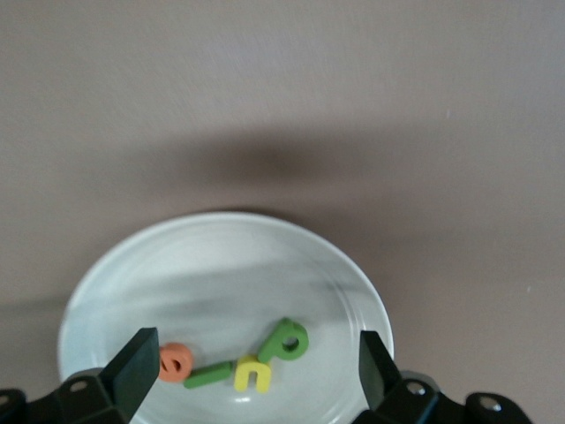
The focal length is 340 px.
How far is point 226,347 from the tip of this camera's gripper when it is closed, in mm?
76

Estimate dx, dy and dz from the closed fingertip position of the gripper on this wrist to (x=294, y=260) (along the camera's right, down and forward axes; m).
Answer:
(0.017, -0.031, 0.047)

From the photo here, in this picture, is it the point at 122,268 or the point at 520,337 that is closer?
the point at 122,268

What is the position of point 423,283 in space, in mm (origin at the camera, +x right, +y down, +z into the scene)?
(91, 46, 223)

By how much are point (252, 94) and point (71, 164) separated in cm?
11.1

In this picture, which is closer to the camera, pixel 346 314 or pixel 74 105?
pixel 74 105

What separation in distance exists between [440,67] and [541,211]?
4.41 inches

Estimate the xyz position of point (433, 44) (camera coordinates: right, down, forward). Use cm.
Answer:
(8.1, -9.2, 18.4)

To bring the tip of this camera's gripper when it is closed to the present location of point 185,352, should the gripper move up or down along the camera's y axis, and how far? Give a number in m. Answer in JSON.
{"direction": "down", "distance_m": 0.031}

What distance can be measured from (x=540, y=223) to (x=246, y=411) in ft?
0.767

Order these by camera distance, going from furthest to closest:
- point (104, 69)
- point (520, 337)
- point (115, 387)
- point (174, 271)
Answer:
point (520, 337) > point (174, 271) > point (104, 69) > point (115, 387)

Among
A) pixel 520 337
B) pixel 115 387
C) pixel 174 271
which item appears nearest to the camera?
pixel 115 387

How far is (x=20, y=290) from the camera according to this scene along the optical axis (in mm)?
214

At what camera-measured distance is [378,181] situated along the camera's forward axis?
0.667ft

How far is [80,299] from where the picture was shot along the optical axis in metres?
0.189

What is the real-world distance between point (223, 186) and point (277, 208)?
0.034 meters

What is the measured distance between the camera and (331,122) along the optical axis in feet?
0.635

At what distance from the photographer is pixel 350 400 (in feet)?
0.752

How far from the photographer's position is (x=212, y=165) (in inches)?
7.77

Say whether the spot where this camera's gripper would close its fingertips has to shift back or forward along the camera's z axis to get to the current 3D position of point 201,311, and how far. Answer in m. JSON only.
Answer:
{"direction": "forward", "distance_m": 0.055}

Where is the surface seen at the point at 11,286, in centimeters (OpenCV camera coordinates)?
(-17.2, 4.6, 21.3)

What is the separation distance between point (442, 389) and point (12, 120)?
325mm

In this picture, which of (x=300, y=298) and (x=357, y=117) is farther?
(x=300, y=298)

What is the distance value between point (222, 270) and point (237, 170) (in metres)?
0.063

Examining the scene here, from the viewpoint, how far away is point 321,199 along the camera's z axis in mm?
205

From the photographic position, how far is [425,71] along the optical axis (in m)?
0.188

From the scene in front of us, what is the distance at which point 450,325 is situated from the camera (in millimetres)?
232
